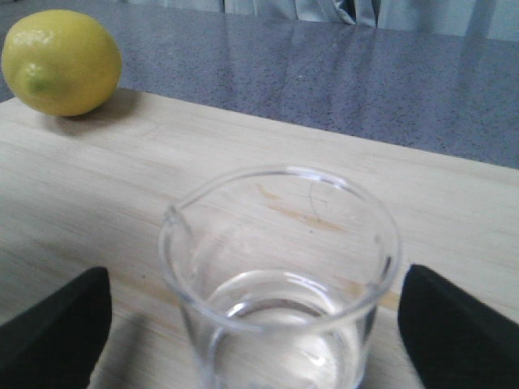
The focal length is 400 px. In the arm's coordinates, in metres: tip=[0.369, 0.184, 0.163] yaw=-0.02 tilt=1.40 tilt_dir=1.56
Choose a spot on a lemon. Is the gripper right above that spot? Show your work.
Lemon: pixel (61, 61)
Spot straight below the gripper: (268, 334)
Gap right in the picture ~ -0.112 m
Gap up in the picture ~ 0.154 m
Picture right, in the arm's axes = (cos(yaw), sin(yaw)) = (cos(-0.02), sin(-0.02)) = (1.000, -0.020)
Picture up, in the arm's axes = (-sin(yaw), cos(yaw)) = (0.020, 1.000)
Move = gap right * picture right + gap up * picture up = -0.112 * (1.000, -0.020) + 0.154 * (0.020, 1.000) = (-0.109, 0.156) m
Target = tip + move = (0.369, 0.184) + (-0.109, 0.156) = (0.260, 0.340) m
Length of the move = sqrt((-0.109)**2 + 0.156**2) = 0.190 m
Lined up (within 0.02 m)? 0.190 >= 0.02, so no
